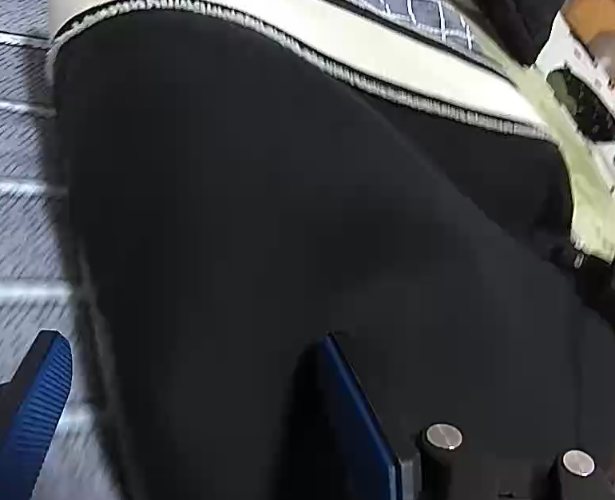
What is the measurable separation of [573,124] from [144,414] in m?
1.011

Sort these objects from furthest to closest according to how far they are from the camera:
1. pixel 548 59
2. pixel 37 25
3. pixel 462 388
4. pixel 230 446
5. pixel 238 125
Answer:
1. pixel 548 59
2. pixel 37 25
3. pixel 462 388
4. pixel 238 125
5. pixel 230 446

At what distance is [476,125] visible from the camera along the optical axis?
0.228 metres

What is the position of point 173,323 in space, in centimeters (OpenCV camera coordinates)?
(-3.1, 1.8, 11.2)

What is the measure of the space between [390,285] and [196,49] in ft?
0.291

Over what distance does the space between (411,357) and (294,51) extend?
0.105 metres

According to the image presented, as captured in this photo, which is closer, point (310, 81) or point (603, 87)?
point (310, 81)

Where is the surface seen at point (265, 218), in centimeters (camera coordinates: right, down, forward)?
(-1.1, -0.8, 12.7)

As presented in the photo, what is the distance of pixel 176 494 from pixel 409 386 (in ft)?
0.230

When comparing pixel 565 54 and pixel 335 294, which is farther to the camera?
pixel 565 54

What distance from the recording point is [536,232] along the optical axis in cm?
27.0

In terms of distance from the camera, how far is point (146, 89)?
12.1cm

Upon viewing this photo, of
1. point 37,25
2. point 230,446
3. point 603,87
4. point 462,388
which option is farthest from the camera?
point 603,87

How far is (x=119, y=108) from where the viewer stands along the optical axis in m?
0.121

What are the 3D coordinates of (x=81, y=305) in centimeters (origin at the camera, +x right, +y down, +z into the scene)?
(-6.6, 1.7, 13.4)

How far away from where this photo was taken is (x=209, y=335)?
113 millimetres

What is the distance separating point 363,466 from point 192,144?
0.086 meters

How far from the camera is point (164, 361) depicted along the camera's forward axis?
111 millimetres

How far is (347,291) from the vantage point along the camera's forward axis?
0.444 feet

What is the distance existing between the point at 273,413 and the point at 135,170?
0.070 m

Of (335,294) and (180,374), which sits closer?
(180,374)

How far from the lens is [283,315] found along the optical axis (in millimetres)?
122

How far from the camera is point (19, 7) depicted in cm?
16.8
